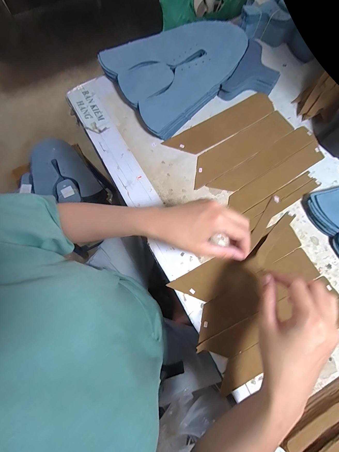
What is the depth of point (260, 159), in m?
0.393
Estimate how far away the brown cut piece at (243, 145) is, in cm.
40.1
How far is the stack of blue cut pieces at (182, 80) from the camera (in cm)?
42.5
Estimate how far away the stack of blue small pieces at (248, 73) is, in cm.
42.6
